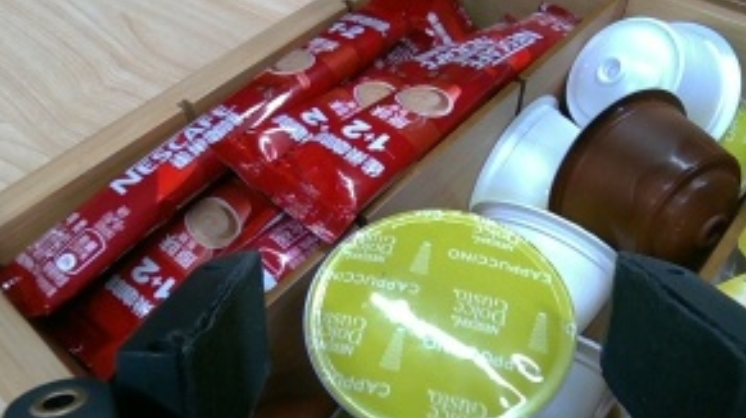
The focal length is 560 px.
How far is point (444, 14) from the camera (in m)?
0.219
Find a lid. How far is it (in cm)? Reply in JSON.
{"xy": [442, 329], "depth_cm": 10.6}
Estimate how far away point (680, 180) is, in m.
0.138
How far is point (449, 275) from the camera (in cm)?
11.3
